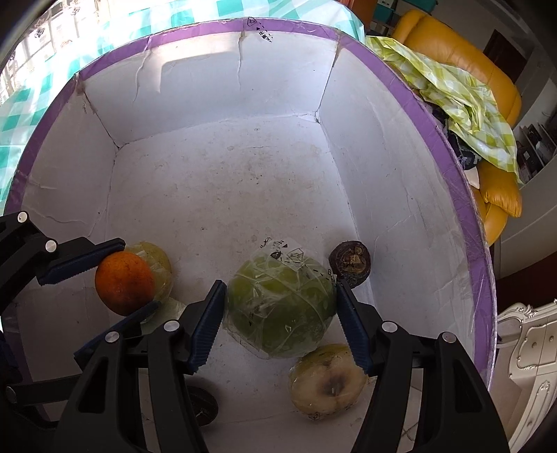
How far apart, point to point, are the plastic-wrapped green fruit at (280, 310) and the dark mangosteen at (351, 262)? About 89 millimetres apart.
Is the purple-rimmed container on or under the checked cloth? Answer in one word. On
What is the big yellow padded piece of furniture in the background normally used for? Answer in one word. Sitting
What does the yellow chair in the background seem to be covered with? Leather or imitation leather
